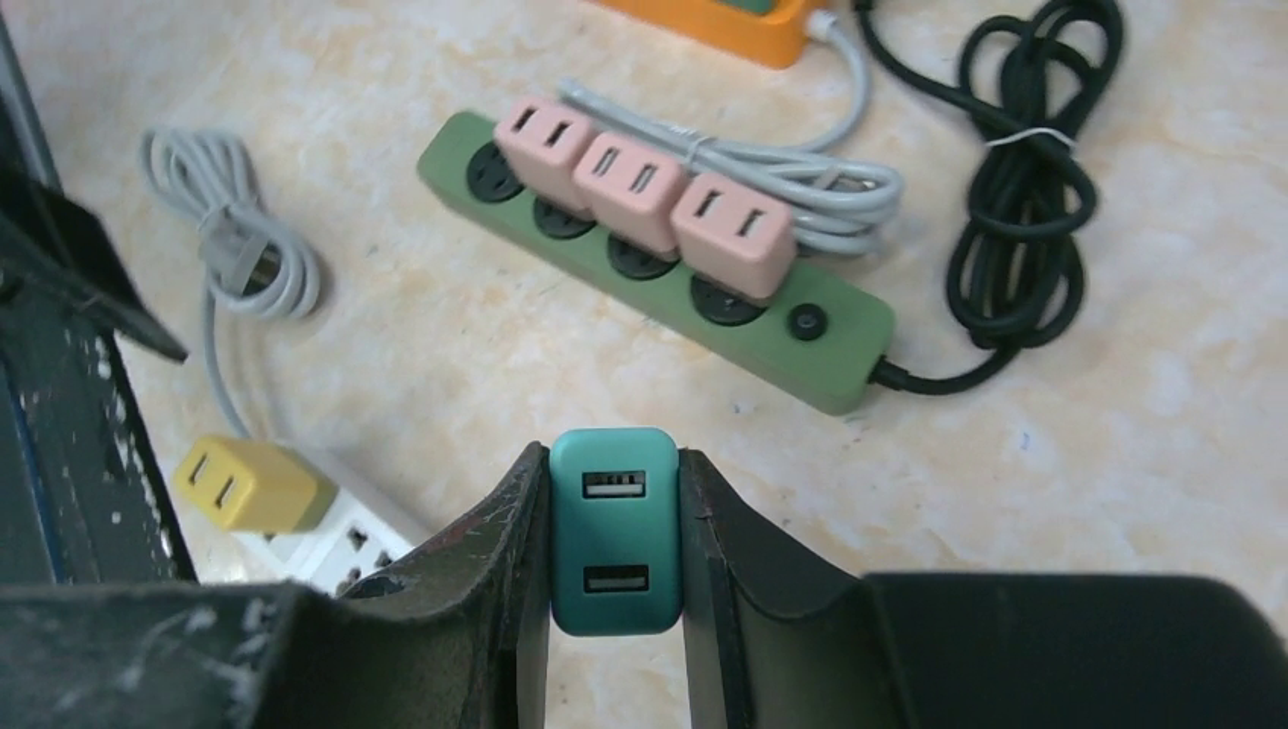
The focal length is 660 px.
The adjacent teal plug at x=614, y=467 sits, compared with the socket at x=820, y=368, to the left in the photo.
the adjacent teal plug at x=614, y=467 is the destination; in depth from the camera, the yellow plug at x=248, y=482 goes closer
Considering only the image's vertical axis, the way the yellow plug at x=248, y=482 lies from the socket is down.
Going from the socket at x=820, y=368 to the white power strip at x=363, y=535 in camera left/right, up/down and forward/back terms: 0.192 meters to the left, 0.073 meters down and 0.026 meters forward.
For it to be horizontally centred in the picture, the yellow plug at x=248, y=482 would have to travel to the right.
